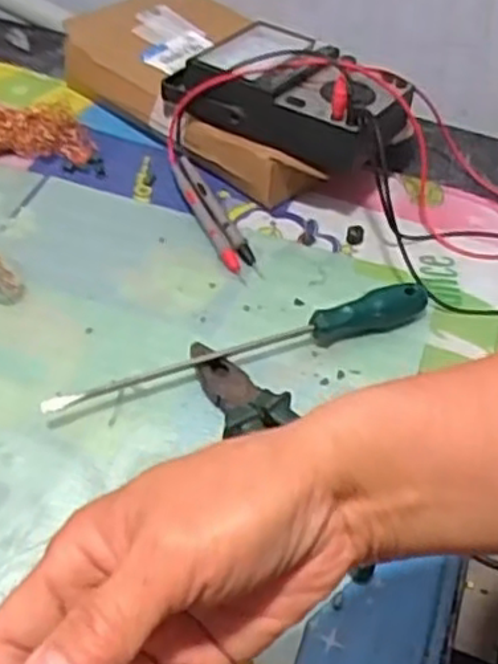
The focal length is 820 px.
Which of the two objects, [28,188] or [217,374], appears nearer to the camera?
[217,374]

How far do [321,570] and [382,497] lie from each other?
32mm

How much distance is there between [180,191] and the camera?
2.311 feet

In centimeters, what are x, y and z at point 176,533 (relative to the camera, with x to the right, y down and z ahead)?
(-2.1, 5.9, 24.0)

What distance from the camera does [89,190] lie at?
70.5 cm

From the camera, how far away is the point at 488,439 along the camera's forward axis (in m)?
0.279

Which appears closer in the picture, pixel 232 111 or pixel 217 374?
pixel 217 374

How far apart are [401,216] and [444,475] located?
0.464 metres

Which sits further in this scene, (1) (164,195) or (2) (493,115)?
(2) (493,115)

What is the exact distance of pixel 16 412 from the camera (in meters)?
0.549

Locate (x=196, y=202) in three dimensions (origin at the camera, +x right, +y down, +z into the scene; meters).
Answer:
(-0.043, -0.108, 0.691)

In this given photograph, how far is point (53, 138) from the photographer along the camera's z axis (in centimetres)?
73.1

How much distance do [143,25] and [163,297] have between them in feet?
1.097

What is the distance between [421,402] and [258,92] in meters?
0.428

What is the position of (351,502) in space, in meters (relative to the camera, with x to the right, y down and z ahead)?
(0.034, 0.057, 0.273)

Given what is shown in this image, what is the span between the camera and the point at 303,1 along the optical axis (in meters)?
0.905

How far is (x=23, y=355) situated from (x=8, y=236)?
128 mm

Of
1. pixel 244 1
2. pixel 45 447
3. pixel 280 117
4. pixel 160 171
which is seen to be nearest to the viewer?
pixel 45 447

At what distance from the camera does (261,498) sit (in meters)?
0.249

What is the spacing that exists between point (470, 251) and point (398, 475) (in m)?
0.460

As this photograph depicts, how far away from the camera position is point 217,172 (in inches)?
28.38

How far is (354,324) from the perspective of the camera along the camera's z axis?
59.5 centimetres

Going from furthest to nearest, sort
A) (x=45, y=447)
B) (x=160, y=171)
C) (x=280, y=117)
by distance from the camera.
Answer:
(x=160, y=171)
(x=280, y=117)
(x=45, y=447)
